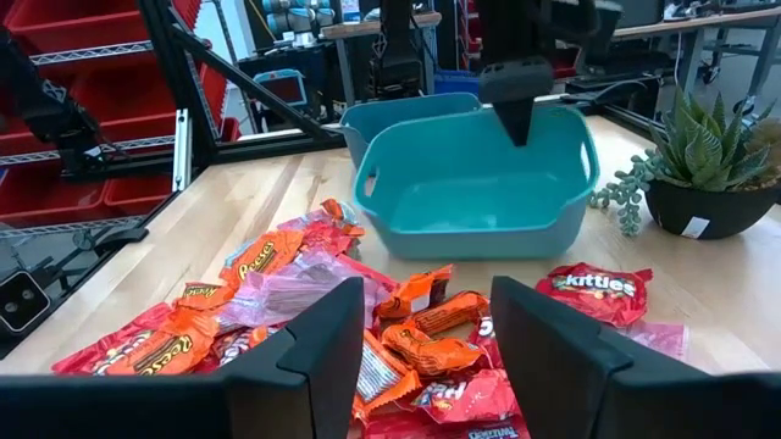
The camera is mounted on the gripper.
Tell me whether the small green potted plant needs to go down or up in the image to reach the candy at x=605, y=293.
down
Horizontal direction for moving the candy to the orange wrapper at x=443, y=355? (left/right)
left
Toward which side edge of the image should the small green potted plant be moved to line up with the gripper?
left
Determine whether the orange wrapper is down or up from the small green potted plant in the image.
down
